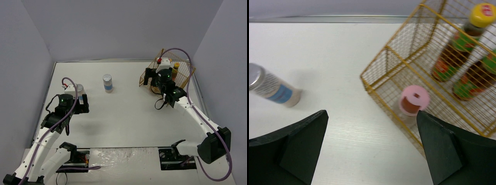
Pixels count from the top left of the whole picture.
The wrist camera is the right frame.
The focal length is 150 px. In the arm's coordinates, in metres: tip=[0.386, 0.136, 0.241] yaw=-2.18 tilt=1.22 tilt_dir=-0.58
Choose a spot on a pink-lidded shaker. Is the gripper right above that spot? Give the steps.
Pink-lidded shaker: at (414, 101)
Where the gripper would land: (382, 135)
Offset right in the image ≈ 0.060 m
Offset up in the image ≈ 0.040 m
Image right, in the arm's axes = (cos(yaw), sin(yaw)) = (cos(-2.18), sin(-2.18)) = (-0.572, -0.820)
Image up, in the arm's axes = (-sin(yaw), cos(yaw)) = (0.820, -0.572)
Move = offset right × image right + offset up × image up = 0.060 × (-0.572, -0.820) + 0.040 × (0.820, -0.572) = (-0.002, -0.072) m
New position = tip + move = (0.386, 0.136) + (-0.002, -0.072) = (0.384, 0.064) m
Distance to move = √((-0.002)² + (-0.072)²) = 0.072 m
Lined up (within 0.02 m)? 0.072 ≥ 0.02, so no
